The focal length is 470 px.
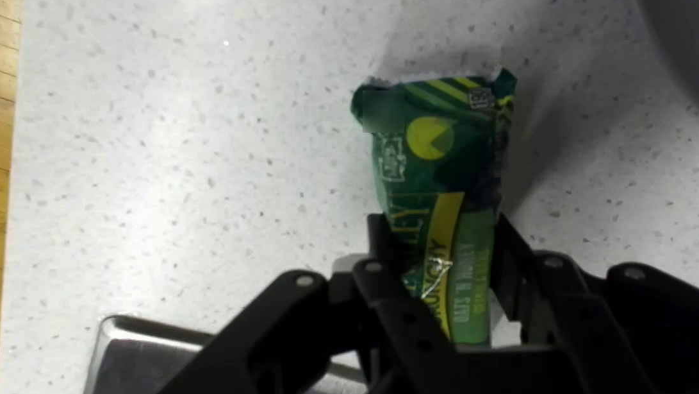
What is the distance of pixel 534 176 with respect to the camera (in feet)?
0.603

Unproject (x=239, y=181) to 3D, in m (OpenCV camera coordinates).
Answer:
(-0.043, -0.006, 0.183)

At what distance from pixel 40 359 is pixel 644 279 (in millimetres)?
250

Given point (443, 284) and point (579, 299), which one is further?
point (443, 284)

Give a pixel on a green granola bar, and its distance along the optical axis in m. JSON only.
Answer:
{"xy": [430, 153], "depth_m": 0.137}

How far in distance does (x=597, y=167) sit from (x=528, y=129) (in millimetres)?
34

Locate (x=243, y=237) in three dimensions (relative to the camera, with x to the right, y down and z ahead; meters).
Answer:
(-0.044, 0.017, 0.194)

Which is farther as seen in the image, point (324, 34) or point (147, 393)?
point (147, 393)

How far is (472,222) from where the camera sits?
0.145 meters

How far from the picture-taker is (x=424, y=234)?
0.148 m

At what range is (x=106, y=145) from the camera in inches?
6.94

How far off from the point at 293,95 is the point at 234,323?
0.092 m

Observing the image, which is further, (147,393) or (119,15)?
(147,393)

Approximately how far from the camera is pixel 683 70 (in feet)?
0.495

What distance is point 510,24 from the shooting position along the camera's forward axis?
0.522ft

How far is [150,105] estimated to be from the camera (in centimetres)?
17.0

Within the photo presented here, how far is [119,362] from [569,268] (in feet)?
0.658

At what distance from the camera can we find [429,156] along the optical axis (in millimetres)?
137
